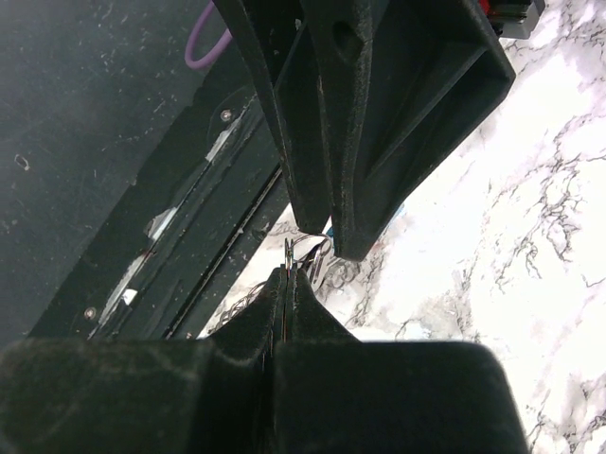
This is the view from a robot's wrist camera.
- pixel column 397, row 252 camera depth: 32.9 cm
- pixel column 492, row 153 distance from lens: 33.0 cm
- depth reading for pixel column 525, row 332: 29.9 cm
